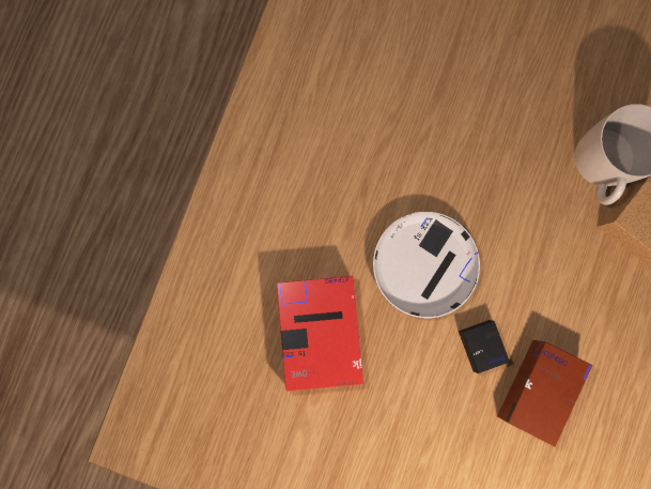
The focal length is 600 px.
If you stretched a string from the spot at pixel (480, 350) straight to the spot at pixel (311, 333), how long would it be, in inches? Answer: 8.4
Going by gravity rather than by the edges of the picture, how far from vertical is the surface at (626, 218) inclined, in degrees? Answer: 89
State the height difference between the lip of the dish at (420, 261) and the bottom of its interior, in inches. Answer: 0.7
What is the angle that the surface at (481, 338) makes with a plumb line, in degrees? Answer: 90
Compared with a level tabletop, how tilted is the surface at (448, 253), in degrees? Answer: 0
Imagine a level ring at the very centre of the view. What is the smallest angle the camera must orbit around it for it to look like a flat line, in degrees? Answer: 84
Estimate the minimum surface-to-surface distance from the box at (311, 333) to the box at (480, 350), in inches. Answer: 5.2
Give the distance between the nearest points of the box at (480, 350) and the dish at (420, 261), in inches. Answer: 1.1
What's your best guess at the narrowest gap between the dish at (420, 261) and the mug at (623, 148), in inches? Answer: 6.5
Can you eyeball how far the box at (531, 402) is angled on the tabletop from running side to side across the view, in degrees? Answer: 63
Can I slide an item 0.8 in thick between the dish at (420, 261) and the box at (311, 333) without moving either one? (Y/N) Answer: Y.
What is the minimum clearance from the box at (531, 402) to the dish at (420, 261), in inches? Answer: 4.0
